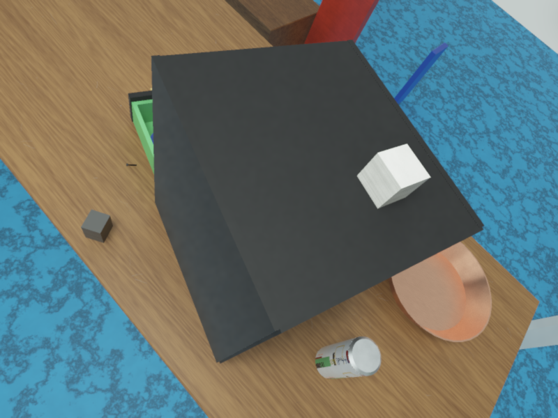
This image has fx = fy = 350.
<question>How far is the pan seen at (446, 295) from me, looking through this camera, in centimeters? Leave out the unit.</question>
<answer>74.8</answer>
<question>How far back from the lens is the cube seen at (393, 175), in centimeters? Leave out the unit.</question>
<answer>33.5</answer>
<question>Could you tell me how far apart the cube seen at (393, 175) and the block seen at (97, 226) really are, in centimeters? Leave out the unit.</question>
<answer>46.7</answer>
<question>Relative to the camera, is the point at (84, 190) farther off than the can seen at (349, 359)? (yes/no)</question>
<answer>yes</answer>
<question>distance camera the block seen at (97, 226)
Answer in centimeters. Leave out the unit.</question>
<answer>56.1</answer>
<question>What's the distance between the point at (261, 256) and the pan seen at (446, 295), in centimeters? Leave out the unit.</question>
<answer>60.0</answer>
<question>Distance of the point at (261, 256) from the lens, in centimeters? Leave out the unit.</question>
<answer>30.3</answer>
